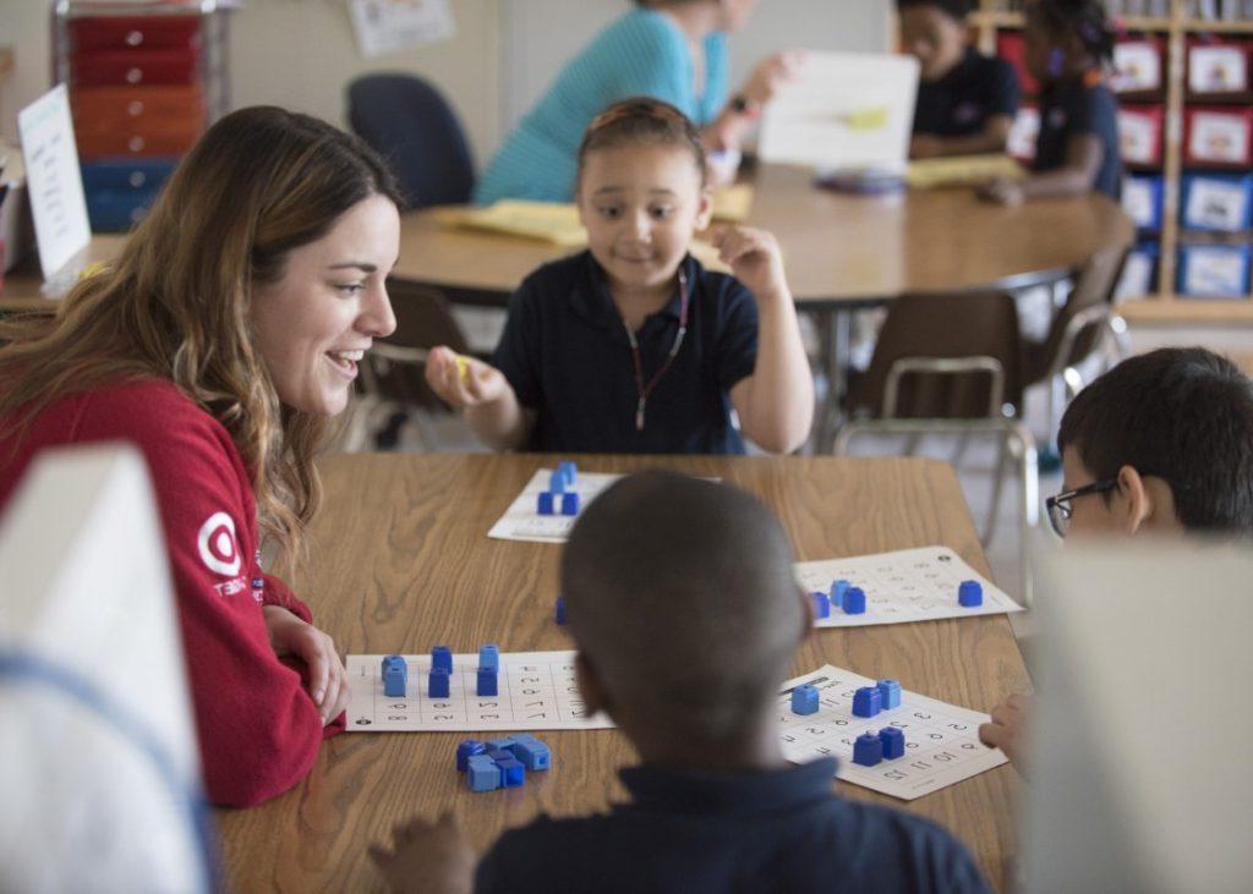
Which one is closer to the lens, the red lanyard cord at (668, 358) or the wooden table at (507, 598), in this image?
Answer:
Comparing the red lanyard cord at (668, 358) with the wooden table at (507, 598), the nearer to the camera is the wooden table.
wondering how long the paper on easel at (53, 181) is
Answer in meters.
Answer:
The maximum extent of the paper on easel at (53, 181) is roughly 0.26 m.
